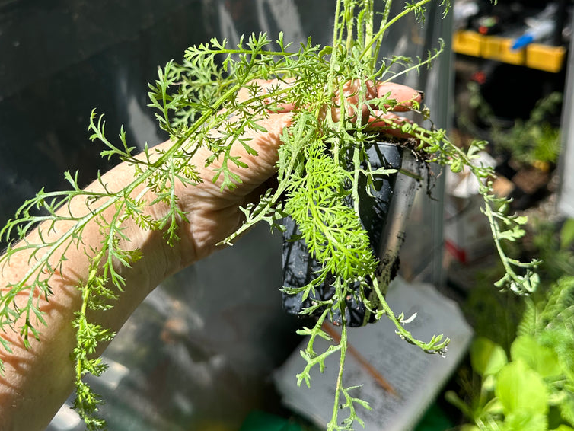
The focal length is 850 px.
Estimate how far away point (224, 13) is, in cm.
53.4
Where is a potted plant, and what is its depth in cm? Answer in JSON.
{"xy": [297, 76], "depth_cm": 39.2}
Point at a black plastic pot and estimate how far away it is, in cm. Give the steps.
Position in the image: (377, 228)
Endpoints: (304, 317), (414, 154)
Apparent span = sqrt((414 - 304)^2 + (317 - 154)^2) = 197 px
True span ≈ 9.7 cm
Depth = focal length * true span / apparent span = 850 * 9.7 / 197 = 41.9 cm
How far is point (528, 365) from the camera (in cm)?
57.6
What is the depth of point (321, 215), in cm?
36.7
